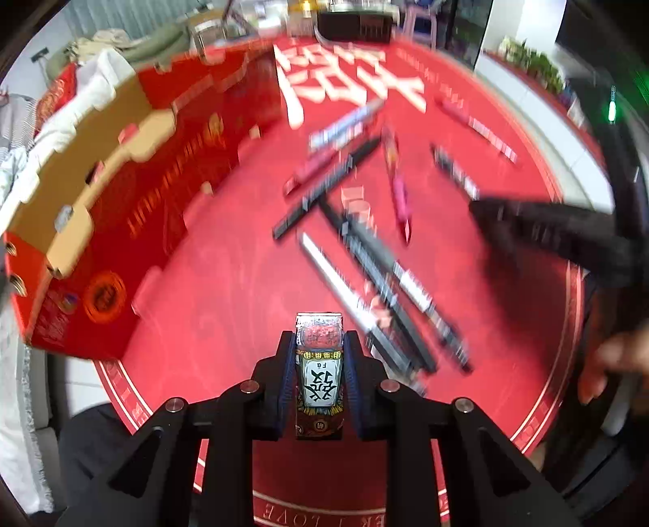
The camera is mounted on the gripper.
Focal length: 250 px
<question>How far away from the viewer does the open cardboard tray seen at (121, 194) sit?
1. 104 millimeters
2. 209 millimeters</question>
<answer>1.</answer>
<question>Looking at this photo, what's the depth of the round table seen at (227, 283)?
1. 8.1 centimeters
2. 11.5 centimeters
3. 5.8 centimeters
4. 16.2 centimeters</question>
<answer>4.</answer>
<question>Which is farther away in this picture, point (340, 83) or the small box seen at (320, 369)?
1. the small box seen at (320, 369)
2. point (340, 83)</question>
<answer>2.</answer>
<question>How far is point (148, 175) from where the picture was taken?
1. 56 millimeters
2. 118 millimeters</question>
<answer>2.</answer>
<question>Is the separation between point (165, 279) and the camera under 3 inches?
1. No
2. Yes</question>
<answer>1.</answer>
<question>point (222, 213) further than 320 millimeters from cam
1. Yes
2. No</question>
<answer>2.</answer>
